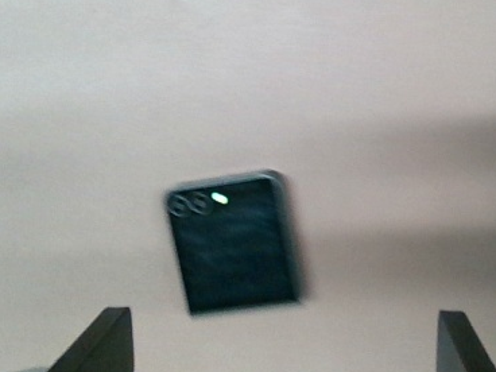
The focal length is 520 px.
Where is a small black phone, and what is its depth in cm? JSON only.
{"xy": [232, 232], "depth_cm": 32.3}
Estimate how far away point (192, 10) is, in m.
0.309
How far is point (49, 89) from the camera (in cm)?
32.8
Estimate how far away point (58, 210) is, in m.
0.341
